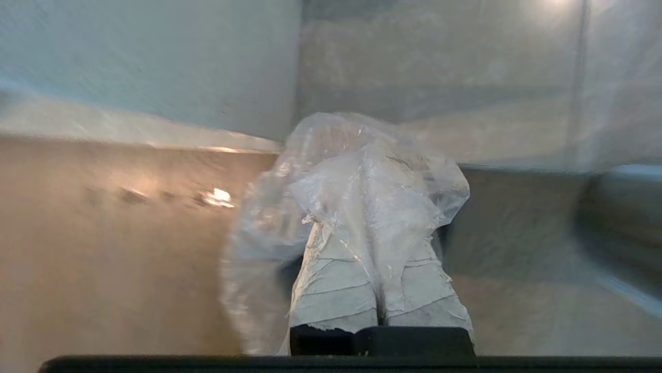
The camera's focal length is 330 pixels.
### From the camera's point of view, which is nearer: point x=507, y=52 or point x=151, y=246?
Point x=507, y=52

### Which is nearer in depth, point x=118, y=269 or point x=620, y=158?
Point x=620, y=158

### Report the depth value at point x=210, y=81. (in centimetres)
Around 45.6cm

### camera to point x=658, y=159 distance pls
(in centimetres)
Around 51.4cm

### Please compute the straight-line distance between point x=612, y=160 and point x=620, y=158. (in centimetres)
Around 1.2cm

